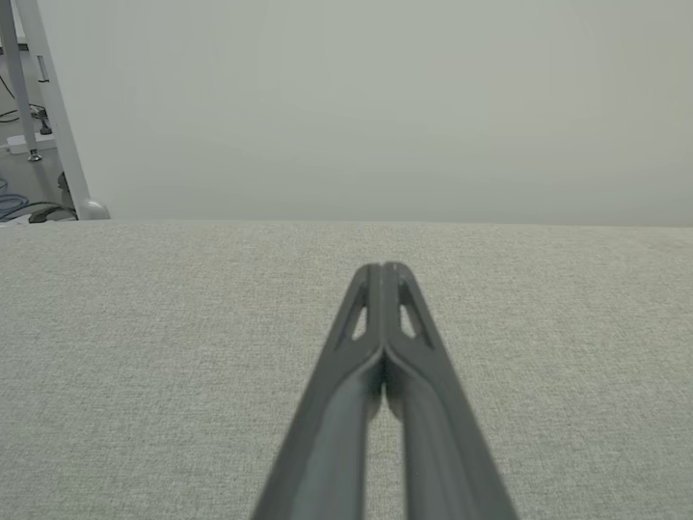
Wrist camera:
1. How far into the scene is the point at [428, 12], counting from the camera (centimeters)?
approximately 56.3 cm
2. Estimate the true distance between the point at [413, 159] and the point at [428, 12]. (Unit: centimeters)
approximately 19.4 cm
3. In terms of distance from the camera, does the point at [640, 244] exceed the point at [560, 59]? Write 1 for yes and 0 for no.
0
4. Report the depth value at the point at [413, 159]. (Unit: centimeters)
approximately 67.5 cm
